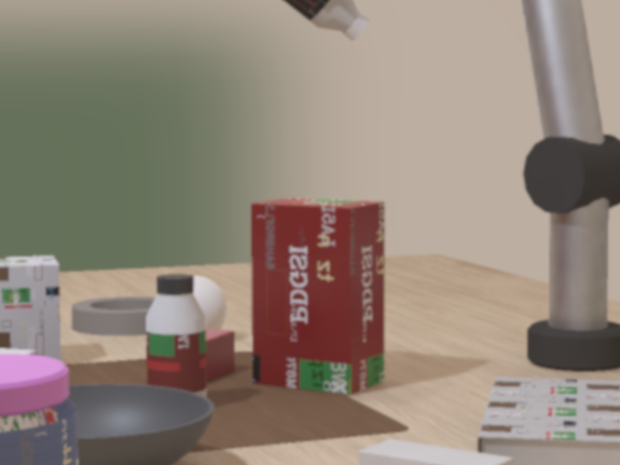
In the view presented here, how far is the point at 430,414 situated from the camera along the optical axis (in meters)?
1.222

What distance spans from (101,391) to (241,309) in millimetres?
652

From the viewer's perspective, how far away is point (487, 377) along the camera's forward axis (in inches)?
53.80

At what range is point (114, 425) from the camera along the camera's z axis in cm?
110.0

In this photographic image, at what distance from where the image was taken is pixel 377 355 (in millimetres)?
1329

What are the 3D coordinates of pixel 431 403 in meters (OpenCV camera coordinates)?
(0.099, 0.139, 1.259)

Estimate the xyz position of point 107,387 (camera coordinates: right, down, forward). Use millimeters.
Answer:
(-147, 112, 1113)

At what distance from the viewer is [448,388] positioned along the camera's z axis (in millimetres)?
1317

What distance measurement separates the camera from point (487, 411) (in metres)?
1.109

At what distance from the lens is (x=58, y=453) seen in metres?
0.690

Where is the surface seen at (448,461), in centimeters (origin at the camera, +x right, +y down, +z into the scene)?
(8.8, 14.6, 99.1)

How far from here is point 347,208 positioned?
1.275 metres

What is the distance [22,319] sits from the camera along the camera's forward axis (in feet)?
4.587
